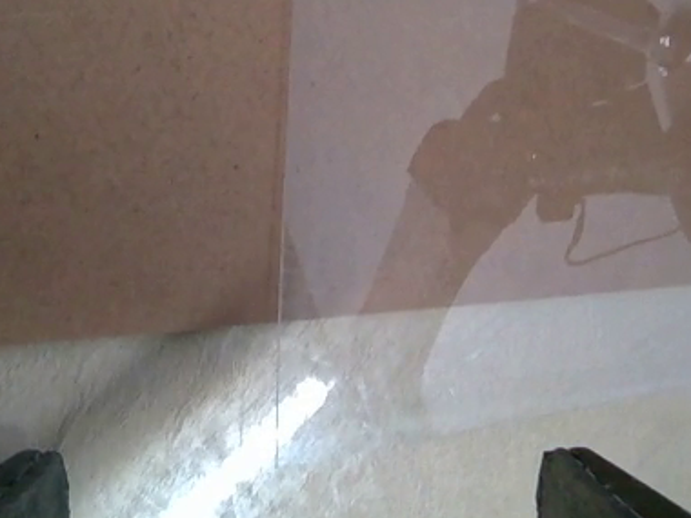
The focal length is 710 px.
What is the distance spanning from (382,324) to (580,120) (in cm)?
7.2

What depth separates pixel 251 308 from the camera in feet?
0.38

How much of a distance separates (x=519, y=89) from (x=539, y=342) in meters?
0.06

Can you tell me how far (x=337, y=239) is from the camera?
125 millimetres

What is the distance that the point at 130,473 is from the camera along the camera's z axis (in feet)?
0.34

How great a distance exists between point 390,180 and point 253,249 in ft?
0.10

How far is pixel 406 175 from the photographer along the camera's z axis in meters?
0.13

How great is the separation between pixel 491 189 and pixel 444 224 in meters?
0.01

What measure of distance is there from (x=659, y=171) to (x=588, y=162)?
0.03 meters

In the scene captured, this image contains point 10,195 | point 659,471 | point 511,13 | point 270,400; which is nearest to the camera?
point 10,195

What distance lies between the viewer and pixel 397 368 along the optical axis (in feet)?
0.45

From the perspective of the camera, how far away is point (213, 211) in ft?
0.36

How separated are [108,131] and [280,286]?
38 millimetres

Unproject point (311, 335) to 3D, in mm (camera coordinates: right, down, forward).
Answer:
(-6, 13, 123)

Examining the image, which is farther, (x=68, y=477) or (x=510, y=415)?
(x=510, y=415)

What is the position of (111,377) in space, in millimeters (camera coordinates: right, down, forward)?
(-34, 17, 101)

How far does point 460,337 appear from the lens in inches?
5.77

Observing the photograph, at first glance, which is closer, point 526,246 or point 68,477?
point 68,477

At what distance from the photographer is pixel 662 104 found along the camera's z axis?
188mm

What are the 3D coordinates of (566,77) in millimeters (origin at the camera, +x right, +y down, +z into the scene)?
(49, -41, 161)

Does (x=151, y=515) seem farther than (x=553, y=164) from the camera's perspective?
No

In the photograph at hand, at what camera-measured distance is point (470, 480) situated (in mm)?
152

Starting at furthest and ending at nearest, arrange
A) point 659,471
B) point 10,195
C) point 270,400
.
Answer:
point 659,471 > point 270,400 > point 10,195
